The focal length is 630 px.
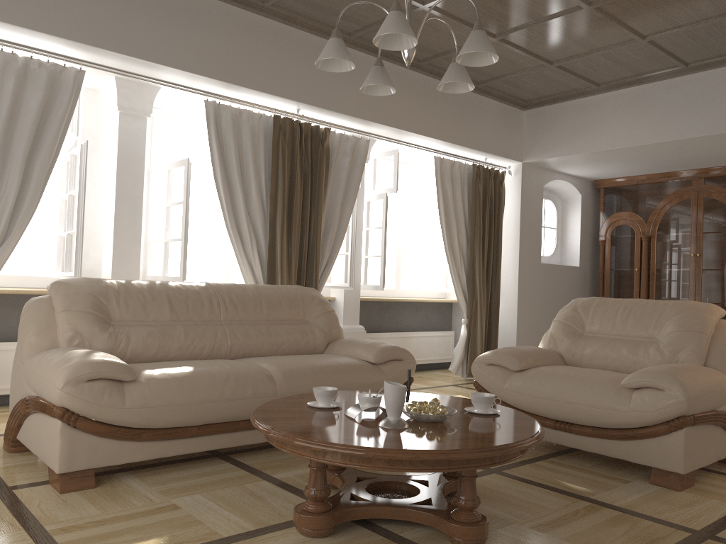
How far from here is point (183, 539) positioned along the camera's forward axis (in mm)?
2194

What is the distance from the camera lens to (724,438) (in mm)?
3267

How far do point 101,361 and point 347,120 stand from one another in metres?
3.20

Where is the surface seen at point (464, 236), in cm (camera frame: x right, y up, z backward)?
(103, 36, -635)

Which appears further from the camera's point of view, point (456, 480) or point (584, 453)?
point (584, 453)

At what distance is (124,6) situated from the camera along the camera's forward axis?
3.94 meters

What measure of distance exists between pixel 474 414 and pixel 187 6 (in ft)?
10.8

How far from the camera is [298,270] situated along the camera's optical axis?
5.00 meters

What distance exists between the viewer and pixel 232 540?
2.20 m

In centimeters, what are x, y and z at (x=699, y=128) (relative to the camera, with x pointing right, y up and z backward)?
(287, 123, -537)

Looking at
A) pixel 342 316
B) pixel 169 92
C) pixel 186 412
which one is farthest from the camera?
pixel 342 316

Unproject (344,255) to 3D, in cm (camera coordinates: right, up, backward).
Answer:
(-17, 15, -582)

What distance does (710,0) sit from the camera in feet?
13.7

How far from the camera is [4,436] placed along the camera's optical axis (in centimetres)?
322

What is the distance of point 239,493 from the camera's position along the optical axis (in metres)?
2.69

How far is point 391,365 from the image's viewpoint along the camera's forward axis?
3.83m

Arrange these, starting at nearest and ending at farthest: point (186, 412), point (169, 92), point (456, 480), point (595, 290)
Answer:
point (456, 480), point (186, 412), point (169, 92), point (595, 290)

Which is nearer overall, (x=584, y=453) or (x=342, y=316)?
(x=584, y=453)

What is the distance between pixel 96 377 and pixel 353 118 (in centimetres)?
325

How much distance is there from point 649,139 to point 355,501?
15.4ft

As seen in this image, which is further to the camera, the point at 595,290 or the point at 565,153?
the point at 595,290

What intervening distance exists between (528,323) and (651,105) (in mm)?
2487

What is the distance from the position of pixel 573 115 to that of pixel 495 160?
0.89 metres
